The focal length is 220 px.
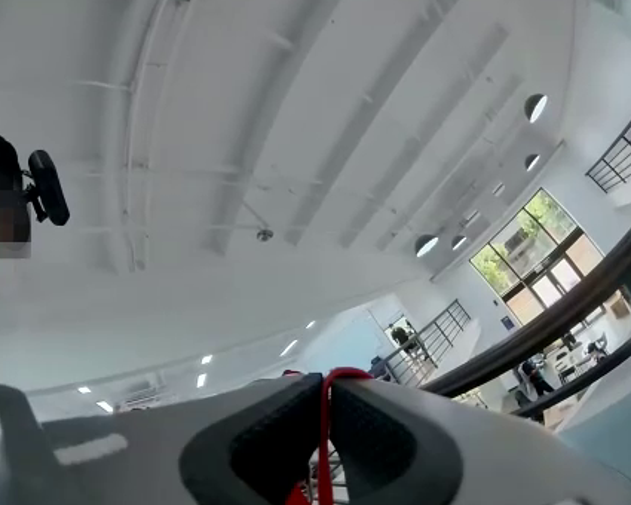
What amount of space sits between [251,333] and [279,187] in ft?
7.814

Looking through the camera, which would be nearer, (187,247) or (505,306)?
(187,247)

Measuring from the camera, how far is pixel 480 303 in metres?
6.390

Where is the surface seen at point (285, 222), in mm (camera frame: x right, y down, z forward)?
(-547, -560, 4112)

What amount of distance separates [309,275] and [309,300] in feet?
1.864

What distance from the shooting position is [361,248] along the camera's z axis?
613.2 centimetres

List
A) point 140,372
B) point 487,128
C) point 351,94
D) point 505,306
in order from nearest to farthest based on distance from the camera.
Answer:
point 140,372, point 351,94, point 487,128, point 505,306

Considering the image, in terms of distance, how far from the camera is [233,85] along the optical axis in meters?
1.998

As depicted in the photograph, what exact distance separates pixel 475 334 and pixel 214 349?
7134mm

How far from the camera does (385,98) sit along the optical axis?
2.961m

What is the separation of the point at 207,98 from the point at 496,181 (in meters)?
7.537

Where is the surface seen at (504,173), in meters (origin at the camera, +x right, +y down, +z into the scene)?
(5.675, -2.495, 5.413)

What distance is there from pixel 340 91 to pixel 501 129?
16.255 ft

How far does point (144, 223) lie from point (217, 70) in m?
1.849

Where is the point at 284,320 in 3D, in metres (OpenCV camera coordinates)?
(-0.576, 1.231, 3.985)

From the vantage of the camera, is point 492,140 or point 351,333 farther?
point 351,333

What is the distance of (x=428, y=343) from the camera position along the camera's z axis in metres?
5.458

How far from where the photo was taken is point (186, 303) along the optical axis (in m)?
3.095

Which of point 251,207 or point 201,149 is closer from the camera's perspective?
point 201,149

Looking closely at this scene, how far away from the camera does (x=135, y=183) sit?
1.954 m

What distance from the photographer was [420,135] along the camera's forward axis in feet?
13.373

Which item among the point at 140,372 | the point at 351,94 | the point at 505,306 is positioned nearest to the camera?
the point at 140,372

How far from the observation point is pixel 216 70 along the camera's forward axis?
1785 mm
